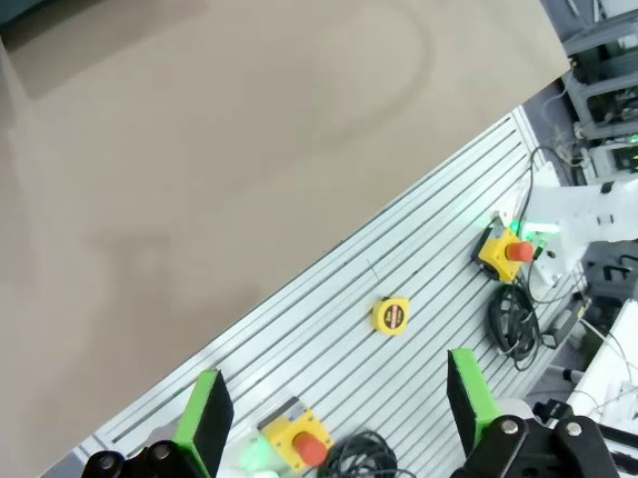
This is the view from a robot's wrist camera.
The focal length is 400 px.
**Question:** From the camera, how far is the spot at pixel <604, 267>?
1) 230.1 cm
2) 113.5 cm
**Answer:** 1

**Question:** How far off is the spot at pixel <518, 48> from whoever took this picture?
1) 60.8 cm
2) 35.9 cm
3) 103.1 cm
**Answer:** 1

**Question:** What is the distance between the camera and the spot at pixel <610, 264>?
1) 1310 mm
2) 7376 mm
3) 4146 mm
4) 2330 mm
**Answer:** 4

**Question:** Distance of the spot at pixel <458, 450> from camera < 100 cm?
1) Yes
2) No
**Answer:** 1

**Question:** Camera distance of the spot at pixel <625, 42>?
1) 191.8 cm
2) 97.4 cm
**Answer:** 1

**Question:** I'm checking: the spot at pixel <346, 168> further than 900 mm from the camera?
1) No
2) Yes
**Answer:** 1

